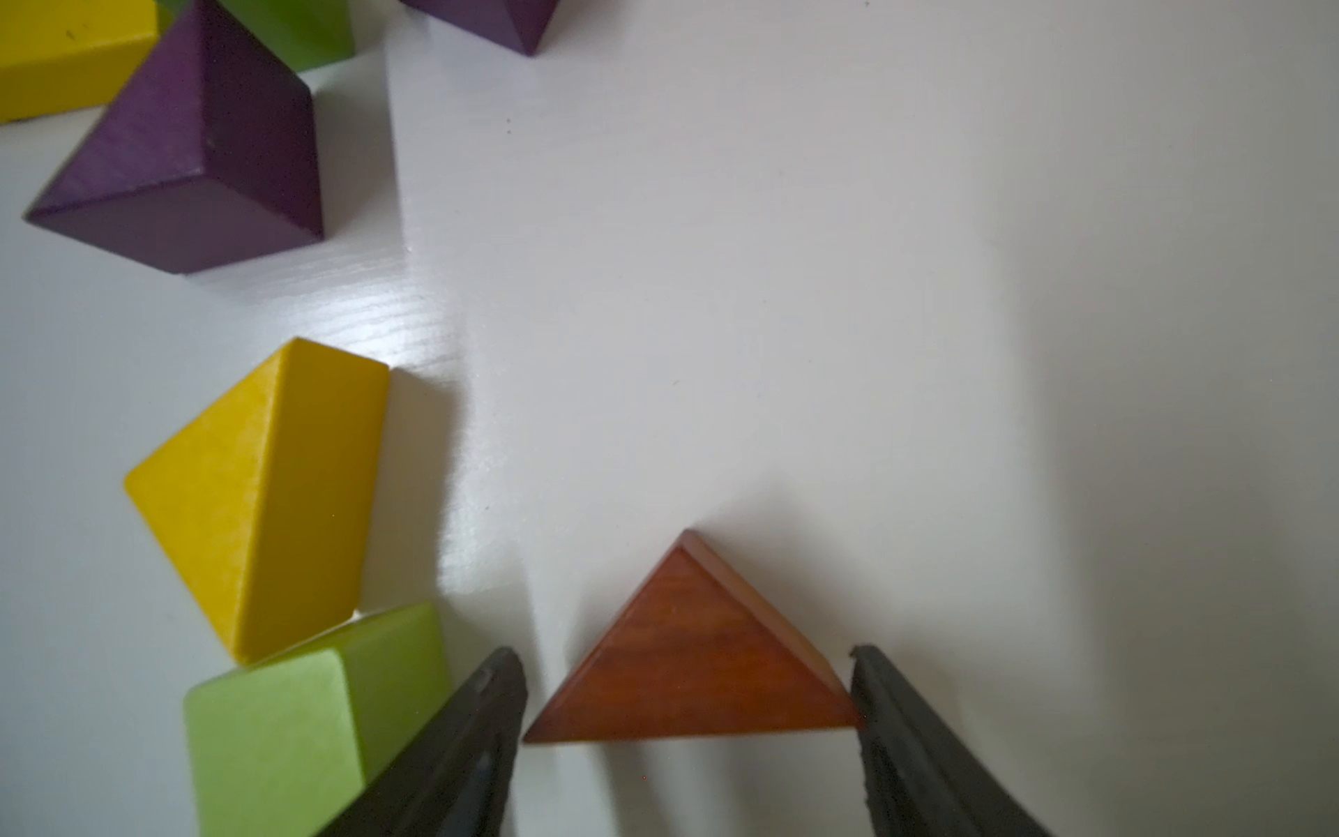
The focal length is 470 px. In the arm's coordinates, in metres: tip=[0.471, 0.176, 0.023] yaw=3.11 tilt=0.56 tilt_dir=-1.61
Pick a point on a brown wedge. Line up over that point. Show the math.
Brown wedge: at (696, 674)
Where the gripper would land: (683, 677)
Gap right in the picture ≈ 0.002 m
Gap up in the picture ≈ 0.005 m
Picture right, in the arm's axes = (cos(yaw), sin(yaw)) = (cos(3.11), sin(3.11)) = (-1.000, 0.032)
Picture up, in the arm's axes = (-sin(yaw), cos(yaw)) = (-0.032, -1.000)
Move = gap right × picture right + gap up × picture up = 0.002 × (-1.000, 0.032) + 0.005 × (-0.032, -1.000) = (-0.002, -0.005) m
Goal = tip + move = (0.471, 0.176) + (-0.002, -0.005) = (0.469, 0.171) m
Distance to move = √((-0.002)² + (-0.005)²) = 0.005 m
Lined up already (within 0.02 m)? 0.005 < 0.02, so yes
